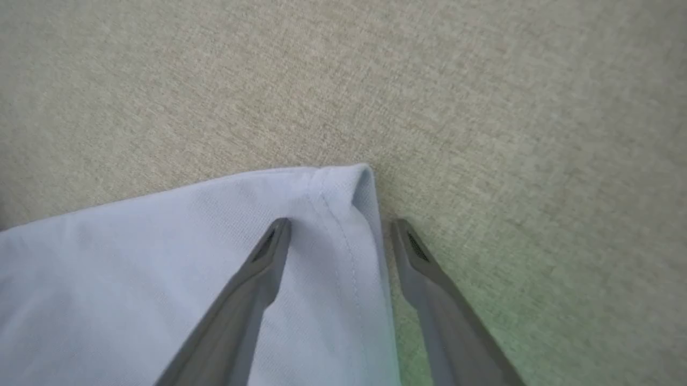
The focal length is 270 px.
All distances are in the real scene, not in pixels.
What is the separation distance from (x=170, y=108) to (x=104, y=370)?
161 mm

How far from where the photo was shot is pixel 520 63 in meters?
0.10

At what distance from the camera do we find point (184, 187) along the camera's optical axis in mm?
123

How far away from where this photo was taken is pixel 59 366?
15.7cm

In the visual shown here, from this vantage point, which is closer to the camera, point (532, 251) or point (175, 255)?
point (532, 251)

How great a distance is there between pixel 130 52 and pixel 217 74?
0.176 feet

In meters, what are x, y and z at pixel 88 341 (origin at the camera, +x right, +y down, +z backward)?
(-0.154, 0.089, -0.153)

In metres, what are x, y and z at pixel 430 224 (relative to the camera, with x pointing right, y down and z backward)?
(0.033, 0.011, -0.101)

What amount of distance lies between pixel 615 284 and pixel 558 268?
0.02m

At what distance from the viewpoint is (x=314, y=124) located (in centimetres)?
11.0

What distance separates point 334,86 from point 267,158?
0.135 ft

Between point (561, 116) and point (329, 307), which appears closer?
point (561, 116)

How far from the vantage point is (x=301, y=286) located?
12.2cm

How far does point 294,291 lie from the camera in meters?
0.12

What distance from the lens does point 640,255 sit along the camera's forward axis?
0.289 ft

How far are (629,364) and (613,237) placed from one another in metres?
0.05

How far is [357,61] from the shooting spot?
10.8 centimetres

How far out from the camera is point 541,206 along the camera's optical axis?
0.10 meters

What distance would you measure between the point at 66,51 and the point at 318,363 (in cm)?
21.5

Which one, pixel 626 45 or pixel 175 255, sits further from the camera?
pixel 175 255

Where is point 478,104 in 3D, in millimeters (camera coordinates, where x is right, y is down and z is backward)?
(51, -34, -99)
